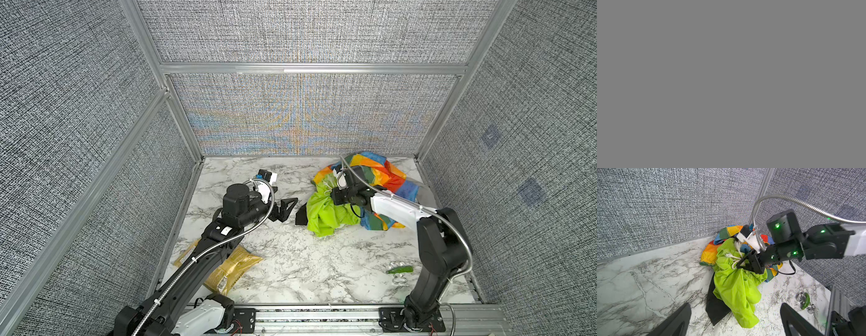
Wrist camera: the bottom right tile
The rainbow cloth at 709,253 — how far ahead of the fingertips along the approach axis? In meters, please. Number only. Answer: 0.342
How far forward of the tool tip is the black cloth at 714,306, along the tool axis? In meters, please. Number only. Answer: 0.158
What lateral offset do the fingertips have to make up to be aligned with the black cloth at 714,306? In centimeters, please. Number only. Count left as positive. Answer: +6.7
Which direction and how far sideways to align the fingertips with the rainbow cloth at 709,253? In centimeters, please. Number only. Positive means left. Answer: +11.7
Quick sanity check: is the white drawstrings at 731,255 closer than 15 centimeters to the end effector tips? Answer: no
